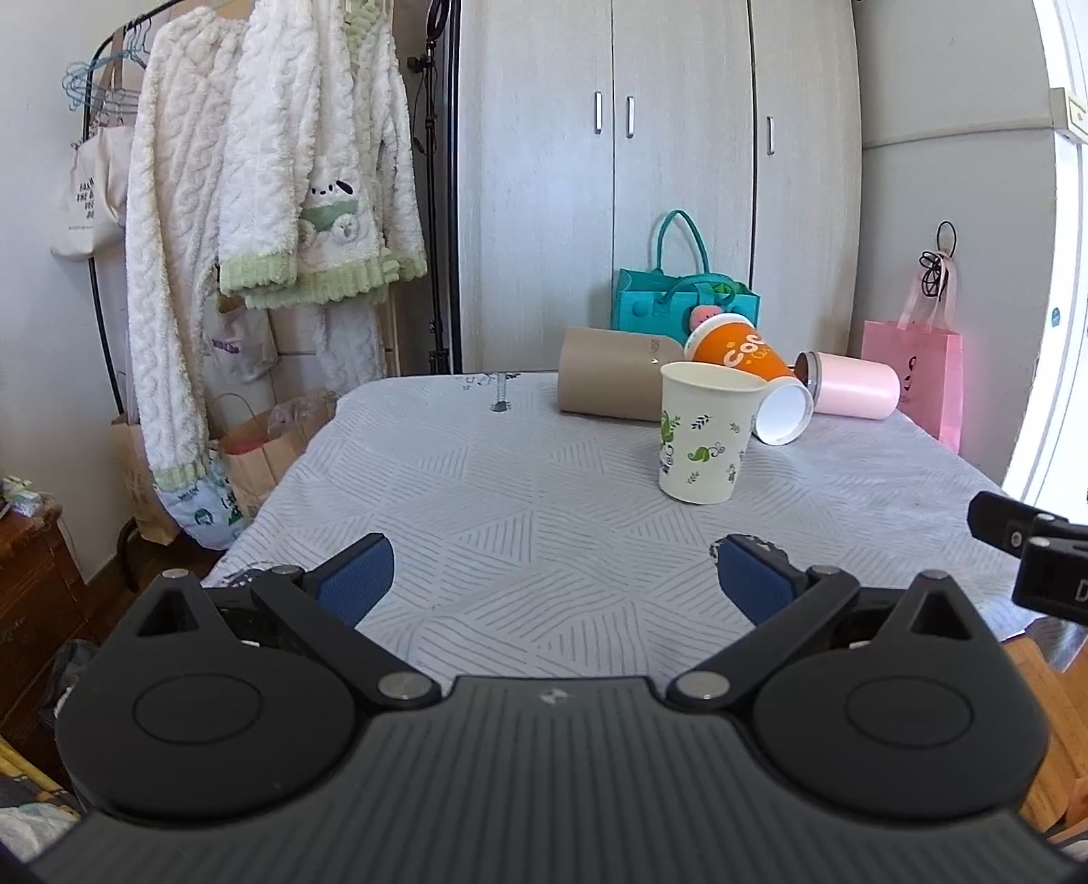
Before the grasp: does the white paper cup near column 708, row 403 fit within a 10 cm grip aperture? yep
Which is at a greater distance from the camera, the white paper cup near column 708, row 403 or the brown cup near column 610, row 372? brown cup
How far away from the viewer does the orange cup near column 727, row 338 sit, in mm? 461
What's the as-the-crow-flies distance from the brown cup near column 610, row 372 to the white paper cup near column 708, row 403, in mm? 139
